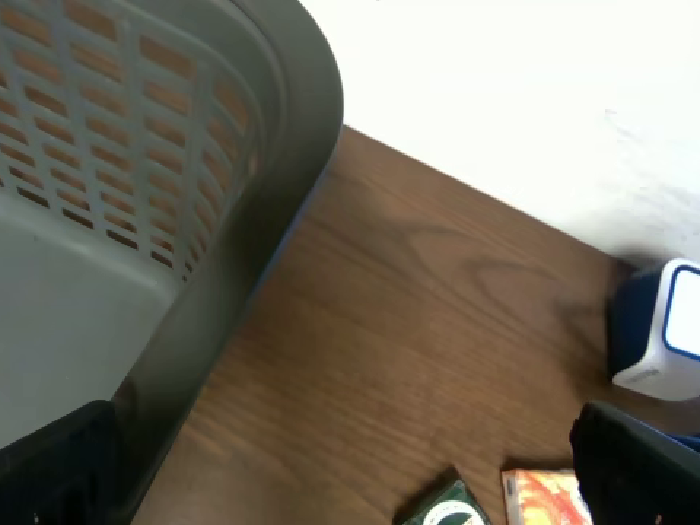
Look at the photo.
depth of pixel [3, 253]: 36.0 centimetres
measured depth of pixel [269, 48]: 16.6 centimetres
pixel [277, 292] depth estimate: 41.8 centimetres
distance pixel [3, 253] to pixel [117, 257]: 8.4 centimetres
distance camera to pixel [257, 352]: 39.2 centimetres
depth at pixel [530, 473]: 39.8 centimetres
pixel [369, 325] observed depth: 43.1 centimetres
